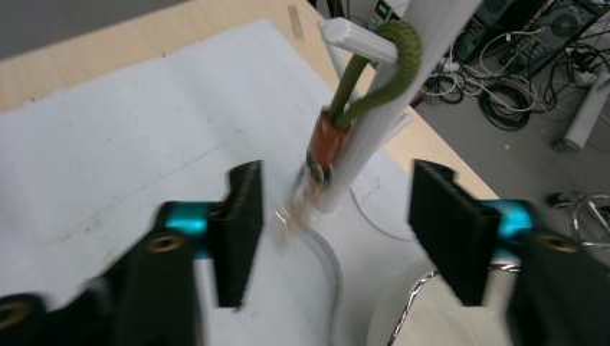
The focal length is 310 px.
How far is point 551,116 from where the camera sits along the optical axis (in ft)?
4.240

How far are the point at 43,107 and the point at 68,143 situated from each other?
0.048 m

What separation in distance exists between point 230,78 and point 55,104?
0.549 ft

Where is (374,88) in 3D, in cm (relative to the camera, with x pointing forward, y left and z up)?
(13.5, -3.0, 3.6)

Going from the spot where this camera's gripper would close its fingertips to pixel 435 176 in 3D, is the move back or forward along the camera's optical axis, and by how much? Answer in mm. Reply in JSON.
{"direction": "back", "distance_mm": 22}

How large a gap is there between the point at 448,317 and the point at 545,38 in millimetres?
1392

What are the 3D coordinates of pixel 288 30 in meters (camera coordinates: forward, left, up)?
(0.403, 0.021, 0.183)

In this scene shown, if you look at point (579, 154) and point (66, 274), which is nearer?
point (66, 274)

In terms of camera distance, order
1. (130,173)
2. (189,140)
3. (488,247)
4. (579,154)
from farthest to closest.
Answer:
(579,154), (189,140), (130,173), (488,247)

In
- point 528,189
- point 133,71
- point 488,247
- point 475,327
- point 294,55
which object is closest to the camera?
point 488,247

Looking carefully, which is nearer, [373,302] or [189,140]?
[373,302]

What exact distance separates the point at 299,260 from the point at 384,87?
18.1 cm

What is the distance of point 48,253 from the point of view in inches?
9.48

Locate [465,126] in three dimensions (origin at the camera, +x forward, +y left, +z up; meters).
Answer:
(1.203, -0.621, 0.179)

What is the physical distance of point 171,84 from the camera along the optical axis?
325mm

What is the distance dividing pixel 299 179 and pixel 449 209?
210mm

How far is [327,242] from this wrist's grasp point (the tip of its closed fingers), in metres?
0.161

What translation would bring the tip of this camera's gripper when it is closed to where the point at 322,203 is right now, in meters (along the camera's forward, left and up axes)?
(0.146, -0.006, -0.019)

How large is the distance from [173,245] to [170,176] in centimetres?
23.8

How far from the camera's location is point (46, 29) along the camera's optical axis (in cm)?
113.6

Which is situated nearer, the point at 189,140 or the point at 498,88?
the point at 189,140

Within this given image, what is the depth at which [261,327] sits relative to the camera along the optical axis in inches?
9.47

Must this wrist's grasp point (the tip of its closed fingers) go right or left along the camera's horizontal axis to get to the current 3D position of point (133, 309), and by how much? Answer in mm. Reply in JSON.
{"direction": "left", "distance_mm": 36}

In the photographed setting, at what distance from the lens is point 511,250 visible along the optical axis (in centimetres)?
7.2

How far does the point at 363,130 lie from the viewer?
16.8 centimetres

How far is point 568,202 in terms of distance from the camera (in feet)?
3.490

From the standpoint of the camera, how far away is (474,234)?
0.072 meters
